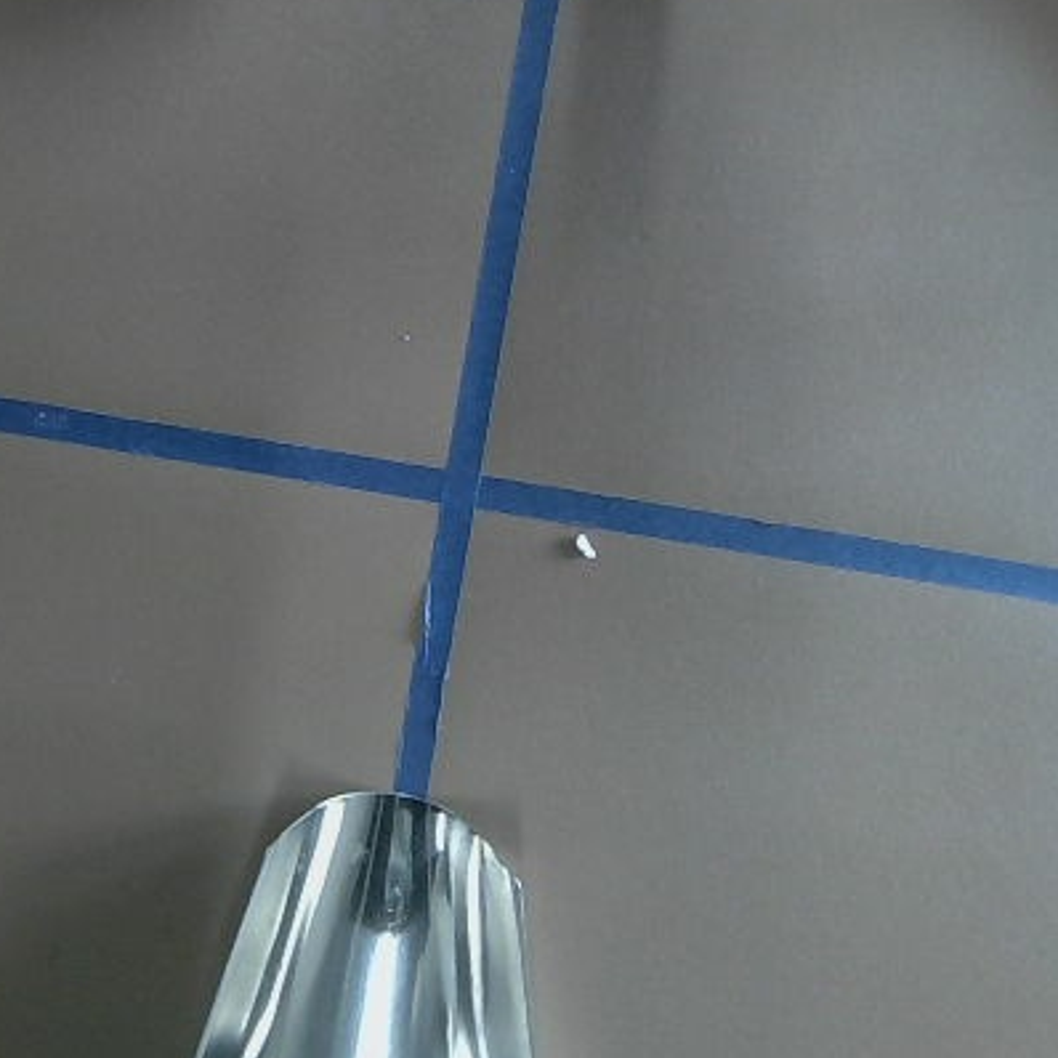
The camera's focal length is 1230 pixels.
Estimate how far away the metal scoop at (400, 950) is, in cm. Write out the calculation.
Real size: about 8.0 cm
Opposite edges: (232, 950), (522, 950)
Size in pixels = 522 - 232 = 290 px
Distance from the camera = focal length * real size / size in pixels = 1230 * 8.0 / 290 = 33.9 cm
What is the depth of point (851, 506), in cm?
35.8
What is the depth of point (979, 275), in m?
0.361
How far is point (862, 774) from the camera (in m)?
0.354
